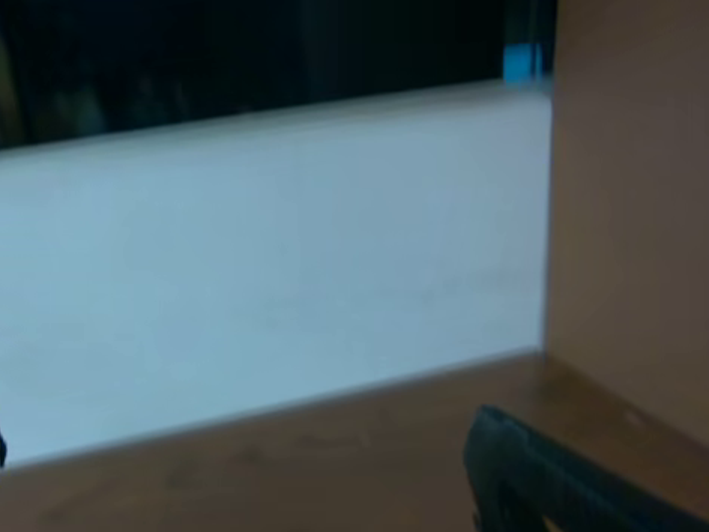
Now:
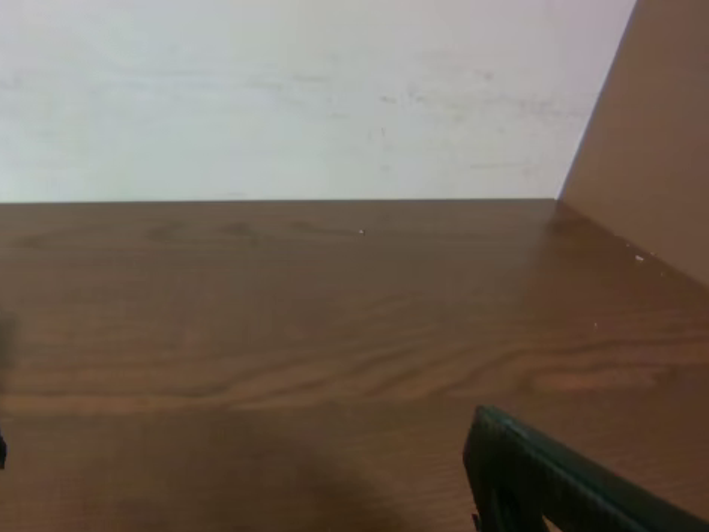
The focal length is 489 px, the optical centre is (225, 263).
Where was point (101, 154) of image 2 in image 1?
[109, 402]
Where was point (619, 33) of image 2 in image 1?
[545, 213]
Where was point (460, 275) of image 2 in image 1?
hidden
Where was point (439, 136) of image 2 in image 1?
[415, 323]
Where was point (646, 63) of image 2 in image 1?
[576, 238]
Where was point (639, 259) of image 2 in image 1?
[633, 420]
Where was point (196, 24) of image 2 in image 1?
[179, 281]
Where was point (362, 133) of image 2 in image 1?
[345, 335]
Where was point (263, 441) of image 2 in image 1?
out of view
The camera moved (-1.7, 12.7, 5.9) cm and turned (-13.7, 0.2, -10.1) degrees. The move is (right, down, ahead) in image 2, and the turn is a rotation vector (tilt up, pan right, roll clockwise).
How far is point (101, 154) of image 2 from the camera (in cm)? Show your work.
Match in image 1: (109, 402)
Lens distortion: small
With the camera's turn undone = (109, 402) rotated by (13.7, -0.2, 10.1) degrees = (99, 261)
Parallax in y = 261 − 154 = 107 px
Pixels from centre = 261 − 263 = -2 px
Depth = (focal length × move down − pixels from centre × move ahead) / parallax = (489 × 12.7 − (-2) × 5.9) / 107 = (6210.3 − (-11.8)) / 107 = 6222.1 / 107 = 58.2 cm
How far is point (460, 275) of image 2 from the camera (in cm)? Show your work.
Match in image 1: hidden, so can't triangulate
Estimated depth ≈ 49.1 cm
